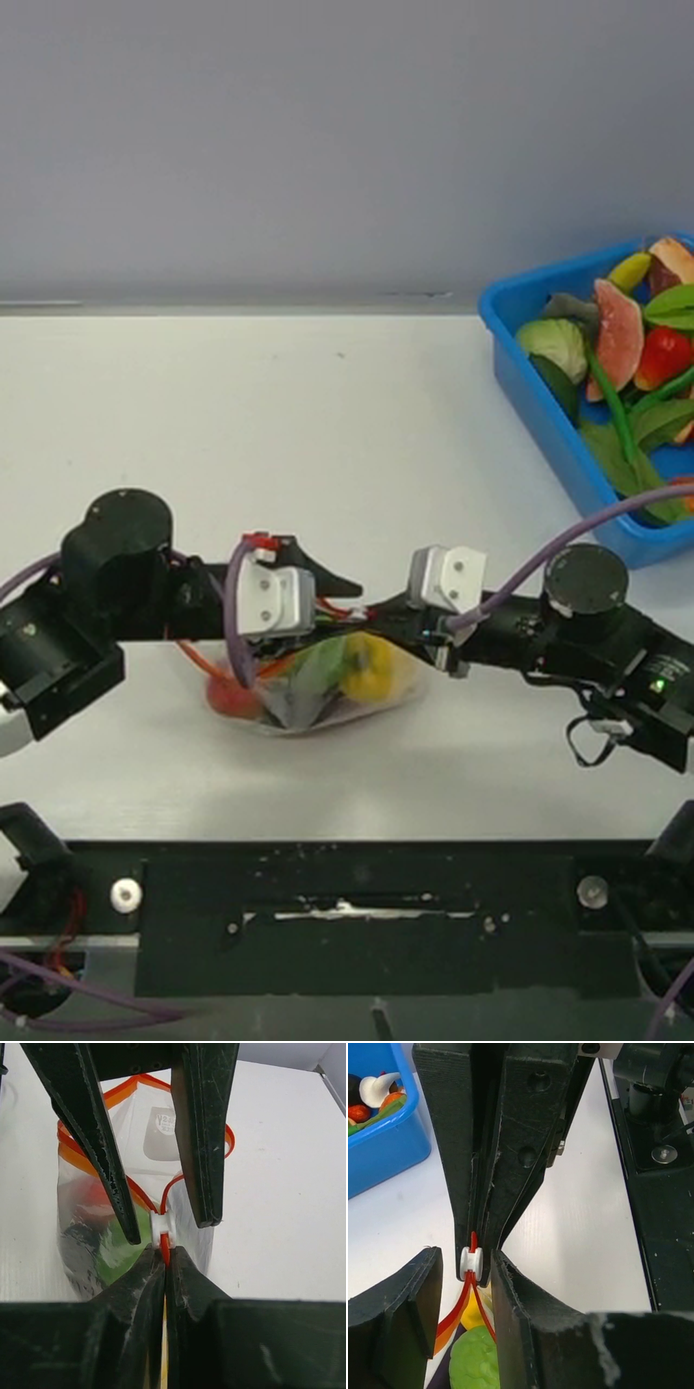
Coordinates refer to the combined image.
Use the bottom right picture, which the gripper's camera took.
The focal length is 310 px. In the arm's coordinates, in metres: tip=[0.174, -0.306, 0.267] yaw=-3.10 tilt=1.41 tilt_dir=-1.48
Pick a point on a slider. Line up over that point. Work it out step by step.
Slider: at (471, 1261)
Where the gripper would land: (473, 1262)
Error right in the picture ~ -0.001 m
Error up in the picture ~ 0.001 m
Picture right, in the arm's axes = (cos(yaw), sin(yaw)) = (cos(-3.10), sin(-3.10)) = (-0.999, -0.042)
Picture up, in the arm's axes = (-sin(yaw), cos(yaw)) = (0.042, -0.999)
Move = error right * picture right + error up * picture up = -0.001 * (-0.999, -0.042) + 0.001 * (0.042, -0.999) = (0.001, -0.001) m
Goal = tip + move = (0.174, -0.306) + (0.001, -0.001) = (0.175, -0.307) m
Distance to move = sqrt(0.001**2 + (-0.001)**2) = 0.001 m
Already lined up (within 0.02 m)? 0.001 < 0.02, so yes
